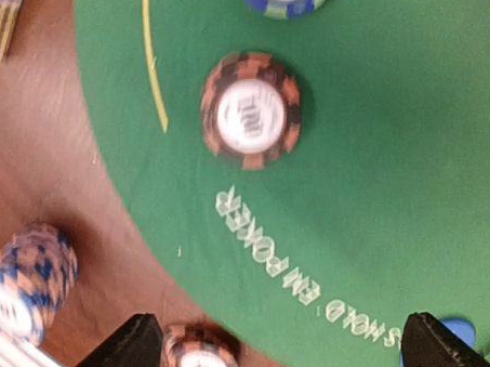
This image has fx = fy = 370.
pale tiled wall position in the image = no pale tiled wall in view
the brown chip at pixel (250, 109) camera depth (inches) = 5.5
